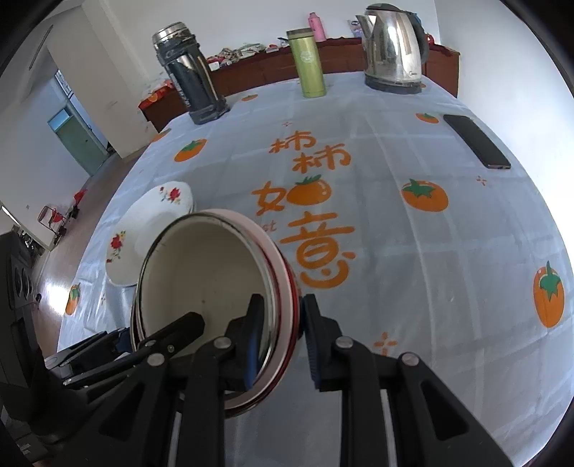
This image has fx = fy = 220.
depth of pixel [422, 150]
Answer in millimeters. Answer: 257 millimeters
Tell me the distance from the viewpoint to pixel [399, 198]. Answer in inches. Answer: 8.8 inches
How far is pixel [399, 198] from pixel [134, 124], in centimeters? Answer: 375.8 centimeters
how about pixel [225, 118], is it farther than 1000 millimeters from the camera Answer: no
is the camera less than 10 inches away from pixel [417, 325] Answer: yes
